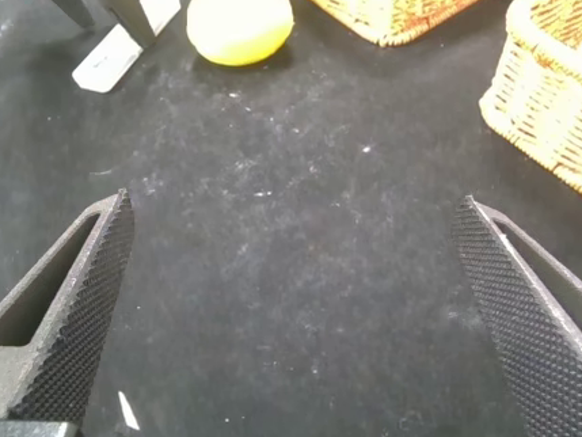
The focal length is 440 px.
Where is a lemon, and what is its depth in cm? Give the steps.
Location: (240, 14)
Endpoints: (187, 24), (292, 24)
Size in the image = 292 − 187 = 105 px
Actual size ≈ 8.0 cm
Distance from the camera = focal length × actual size ÷ size in the image = 440 × 8.0 ÷ 105 = 33.5 cm
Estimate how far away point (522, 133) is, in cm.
26.2
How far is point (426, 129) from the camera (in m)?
0.291
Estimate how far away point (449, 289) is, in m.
0.233
